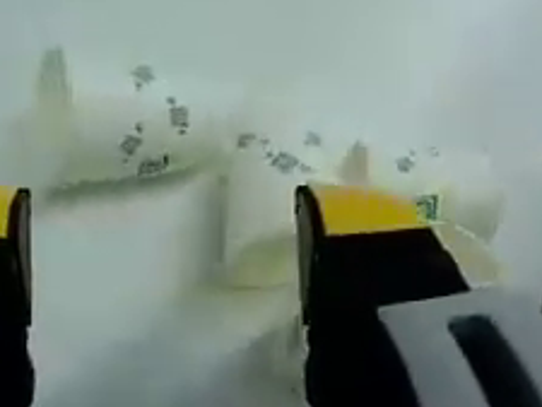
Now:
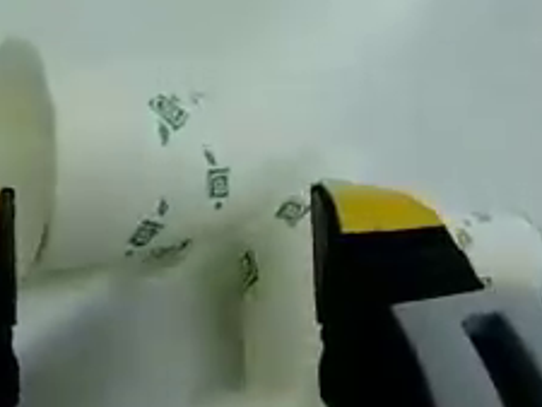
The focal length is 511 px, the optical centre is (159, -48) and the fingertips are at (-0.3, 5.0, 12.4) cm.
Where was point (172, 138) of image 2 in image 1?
[145, 88]
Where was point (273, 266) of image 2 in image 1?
[249, 190]
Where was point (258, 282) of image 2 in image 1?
[237, 201]
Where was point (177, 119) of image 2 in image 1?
[147, 77]
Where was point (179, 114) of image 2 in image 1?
[149, 75]
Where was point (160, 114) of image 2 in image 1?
[135, 76]
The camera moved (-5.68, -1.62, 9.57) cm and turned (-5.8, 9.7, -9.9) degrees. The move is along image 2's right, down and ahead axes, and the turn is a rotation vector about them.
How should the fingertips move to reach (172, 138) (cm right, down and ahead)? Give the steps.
In image 1: (145, 88)
Lens distortion: small
With the camera's turn undone = (145, 88) rotated by (5.8, -9.7, 9.9) degrees = (40, 25)
Shift in x = 40 - 172 = -132 px
Pixels from centre = 40 - 159 = -119 px
Depth = (focal length * move right - pixels from centre * move ahead) / shift = (511 * (-5.68) - (-119) * 9.57) / (-132) = (-2902.48 - (-1138.83)) / (-132) = -1763.65 / (-132) = 13.4 cm
Right of the camera ~ 0.3 cm
Down from the camera ~ 5.1 cm
From the fingertips = (right, down, depth) - fingertips = (0.3, 5.1, 13.4) - (-0.3, 5.0, 12.4) = (0.6, 0.1, 1.0) cm
Between the fingers? maybe
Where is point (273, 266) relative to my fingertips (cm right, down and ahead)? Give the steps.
In image 1: (249, 190)
Lens distortion: too large to triangulate
Depth ~ 14.3 cm
Right of the camera ~ 3.8 cm
Down from the camera ~ 10.4 cm
From the fingertips = (right, down, depth) - fingertips = (3.8, 10.4, 14.3) - (-0.3, 5.0, 12.4) = (4.1, 5.4, 1.9) cm
Between the fingers? no
